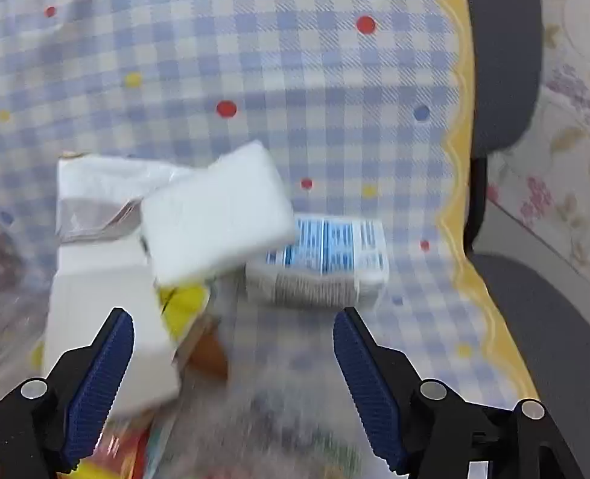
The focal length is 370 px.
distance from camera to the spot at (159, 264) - 243 millimetres
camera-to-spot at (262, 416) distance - 176 millimetres
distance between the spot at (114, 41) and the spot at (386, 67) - 207 millimetres
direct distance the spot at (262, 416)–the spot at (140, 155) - 213 millimetres
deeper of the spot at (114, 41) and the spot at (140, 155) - the spot at (140, 155)
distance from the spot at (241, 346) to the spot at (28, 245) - 222 millimetres
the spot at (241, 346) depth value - 246 millimetres
